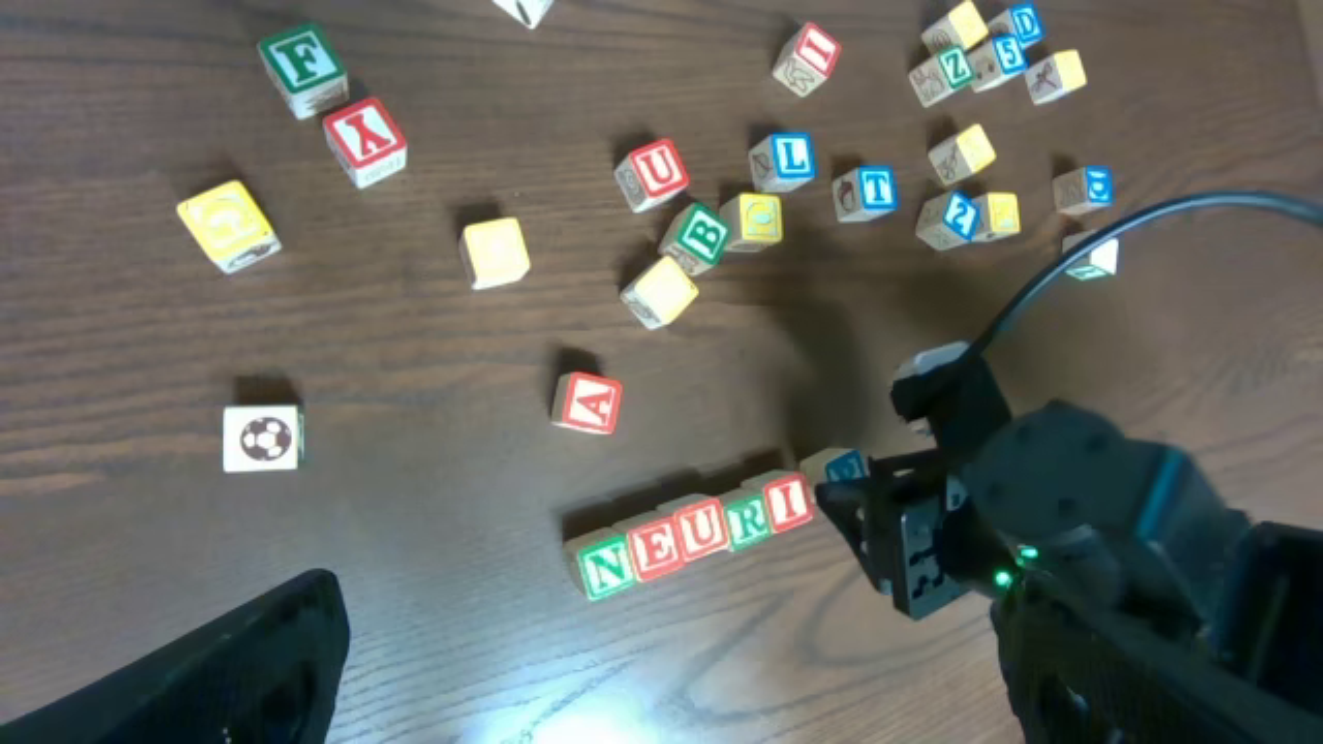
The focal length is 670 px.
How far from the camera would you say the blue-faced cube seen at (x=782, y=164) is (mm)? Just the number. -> 436
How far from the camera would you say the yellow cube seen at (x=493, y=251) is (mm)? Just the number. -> 364
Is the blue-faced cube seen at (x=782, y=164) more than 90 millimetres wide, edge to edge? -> no
